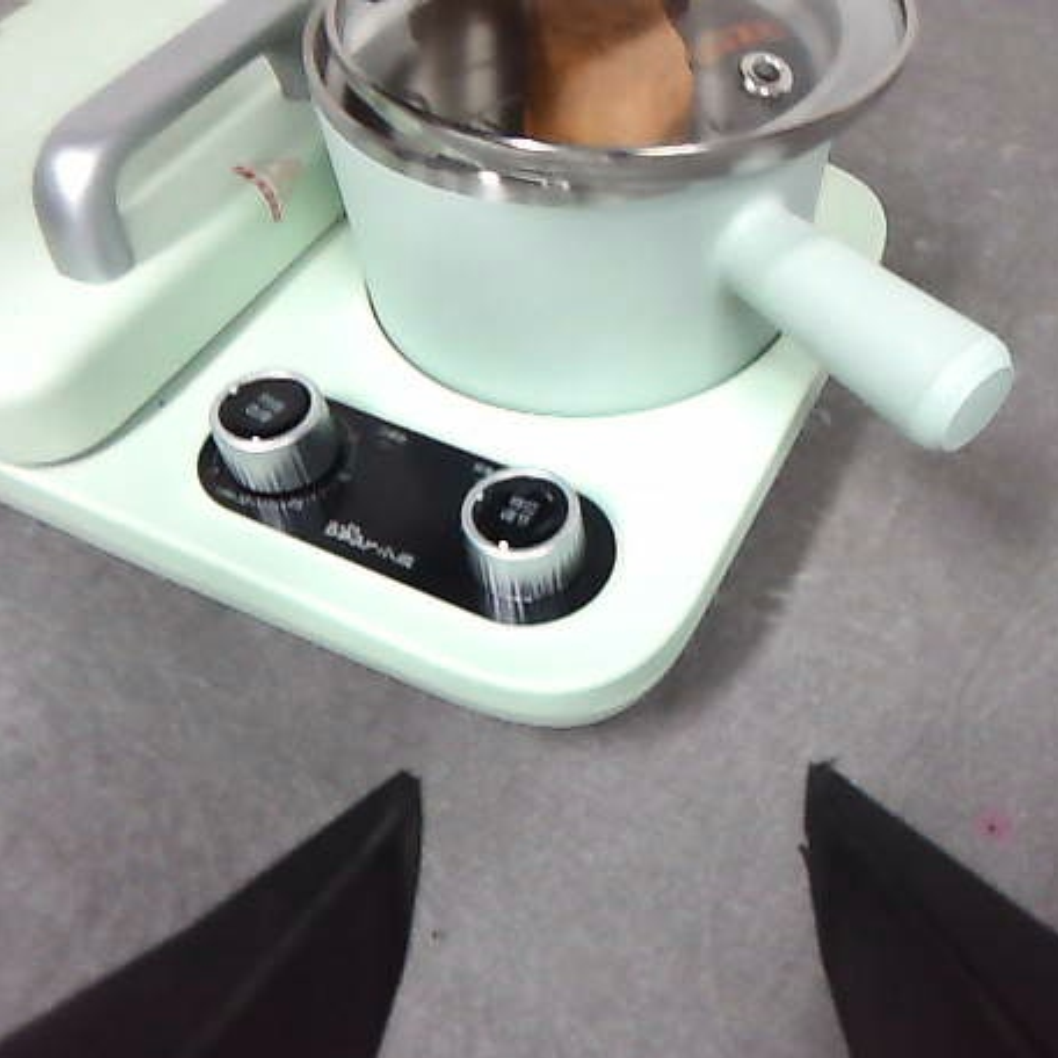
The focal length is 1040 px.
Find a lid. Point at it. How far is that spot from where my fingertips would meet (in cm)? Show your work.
Where the fingertips would meet: pixel (616, 804), depth ≈ 12.3 cm
Lid: pixel (571, 93), depth ≈ 30.1 cm
Forward = object depth - fingertip depth = 30.1 - 12.3 = 17.8 cm
Right of the fingertips ≈ -1.1 cm
Down from the fingertips ≈ -16.1 cm
Distance = √(forward² + right² + down²) = √(17.8² + (-1.1)² + (-16.1)²) = 24.0 cm
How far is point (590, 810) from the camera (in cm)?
31.0
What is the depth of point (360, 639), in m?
0.29
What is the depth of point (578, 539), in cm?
28.8
